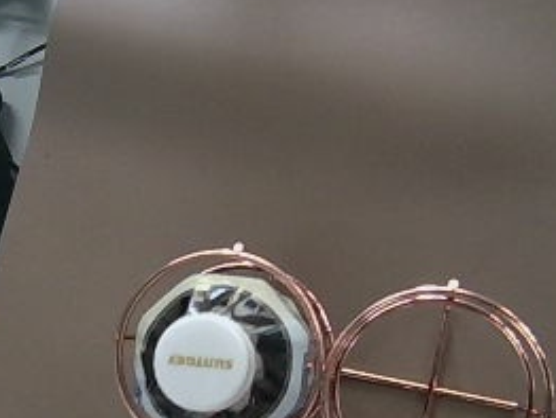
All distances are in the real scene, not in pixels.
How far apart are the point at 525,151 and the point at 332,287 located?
0.117 m

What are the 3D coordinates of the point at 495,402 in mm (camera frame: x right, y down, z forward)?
(109, 97, 506)

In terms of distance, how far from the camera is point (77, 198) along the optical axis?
556 millimetres

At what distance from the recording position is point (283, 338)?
1.236 ft

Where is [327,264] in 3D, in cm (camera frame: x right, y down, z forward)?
(2.6, 2.9, 53.0)

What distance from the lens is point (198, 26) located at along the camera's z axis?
0.561m

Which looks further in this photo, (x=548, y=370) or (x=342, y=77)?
(x=342, y=77)

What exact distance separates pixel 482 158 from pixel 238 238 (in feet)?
0.430

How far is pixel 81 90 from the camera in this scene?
1.858 feet

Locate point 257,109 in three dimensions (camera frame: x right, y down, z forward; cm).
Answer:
(-1.2, -5.4, 54.9)

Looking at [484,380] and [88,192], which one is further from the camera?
[88,192]

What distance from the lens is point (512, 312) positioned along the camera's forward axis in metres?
0.513

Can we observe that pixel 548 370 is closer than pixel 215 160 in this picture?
Yes

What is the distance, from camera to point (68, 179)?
1.833ft

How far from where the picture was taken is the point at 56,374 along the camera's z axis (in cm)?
54.1

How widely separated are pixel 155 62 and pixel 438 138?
0.523ft

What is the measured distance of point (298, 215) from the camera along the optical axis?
0.537 m

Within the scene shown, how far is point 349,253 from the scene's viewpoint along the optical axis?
0.530 m

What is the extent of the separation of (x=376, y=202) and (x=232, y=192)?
0.077 meters

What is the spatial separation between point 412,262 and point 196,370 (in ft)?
0.642

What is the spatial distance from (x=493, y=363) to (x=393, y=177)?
0.108 metres
